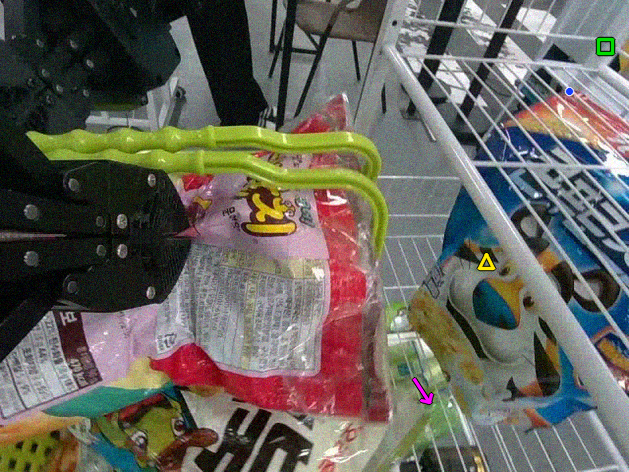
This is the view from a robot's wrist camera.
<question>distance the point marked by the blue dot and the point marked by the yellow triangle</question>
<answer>about 20.2 cm</answer>
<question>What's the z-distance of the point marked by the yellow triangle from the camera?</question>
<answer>about 39.6 cm</answer>
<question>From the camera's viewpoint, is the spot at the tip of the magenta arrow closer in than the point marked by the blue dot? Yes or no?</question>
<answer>no</answer>
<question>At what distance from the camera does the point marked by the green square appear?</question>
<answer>about 41.0 cm</answer>
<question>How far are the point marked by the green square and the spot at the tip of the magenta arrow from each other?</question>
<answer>about 55.9 cm</answer>
